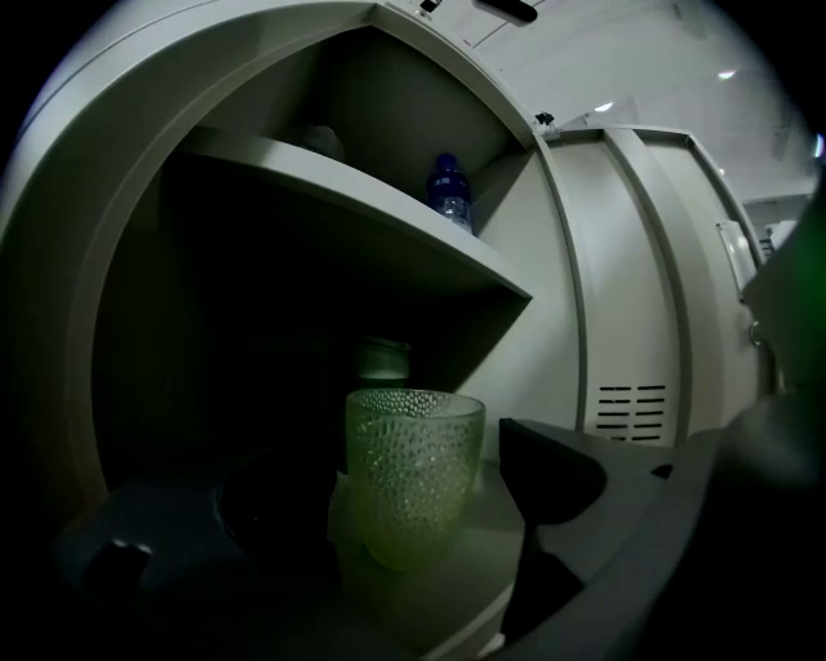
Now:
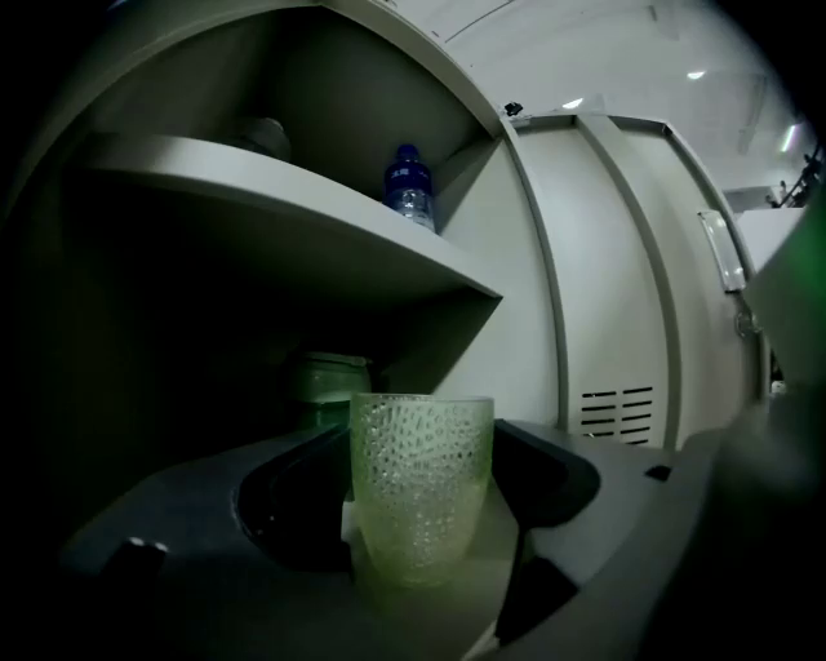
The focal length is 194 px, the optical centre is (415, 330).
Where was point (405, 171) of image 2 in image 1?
[446, 179]
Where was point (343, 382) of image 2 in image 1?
[388, 363]
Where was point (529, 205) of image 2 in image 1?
[559, 215]
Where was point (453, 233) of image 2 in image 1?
[489, 235]
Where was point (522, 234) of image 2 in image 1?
[551, 240]
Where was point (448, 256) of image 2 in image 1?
[485, 256]
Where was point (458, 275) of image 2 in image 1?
[494, 275]
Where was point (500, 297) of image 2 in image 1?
[529, 297]
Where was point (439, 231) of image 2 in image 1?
[476, 234]
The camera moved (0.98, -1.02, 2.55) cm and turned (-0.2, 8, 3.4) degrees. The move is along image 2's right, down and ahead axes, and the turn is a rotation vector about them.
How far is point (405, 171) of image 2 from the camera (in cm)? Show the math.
Match in image 1: (446, 179)
Lens distortion: too large to triangulate
Estimated depth ≈ 19.9 cm
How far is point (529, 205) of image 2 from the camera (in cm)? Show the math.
Match in image 1: (559, 215)
Lens distortion: too large to triangulate
Estimated depth ≈ 15.7 cm
